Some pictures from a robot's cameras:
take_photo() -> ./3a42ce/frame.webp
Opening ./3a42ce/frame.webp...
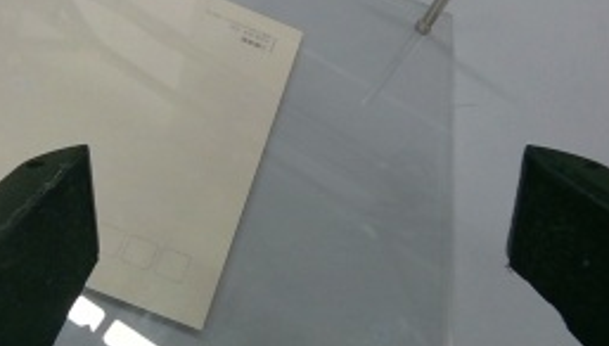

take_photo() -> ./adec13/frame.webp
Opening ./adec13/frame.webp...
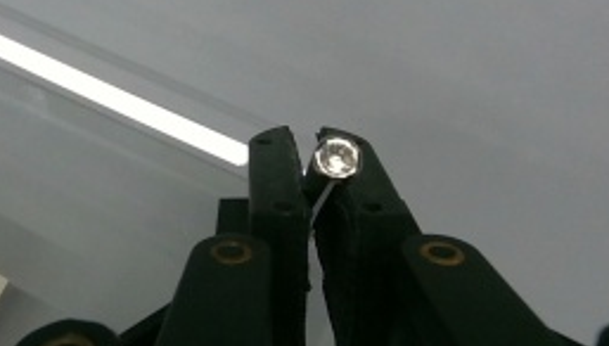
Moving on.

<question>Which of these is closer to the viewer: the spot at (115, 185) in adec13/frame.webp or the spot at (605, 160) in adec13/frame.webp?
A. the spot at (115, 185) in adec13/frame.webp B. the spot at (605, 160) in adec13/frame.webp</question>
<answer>A</answer>
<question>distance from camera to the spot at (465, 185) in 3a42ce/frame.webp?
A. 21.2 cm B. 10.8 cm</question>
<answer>A</answer>
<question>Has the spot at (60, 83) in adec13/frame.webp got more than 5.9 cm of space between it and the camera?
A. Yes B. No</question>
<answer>A</answer>
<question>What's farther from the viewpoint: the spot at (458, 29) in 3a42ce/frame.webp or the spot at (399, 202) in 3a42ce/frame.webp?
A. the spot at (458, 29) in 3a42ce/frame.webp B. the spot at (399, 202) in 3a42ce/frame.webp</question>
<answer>A</answer>
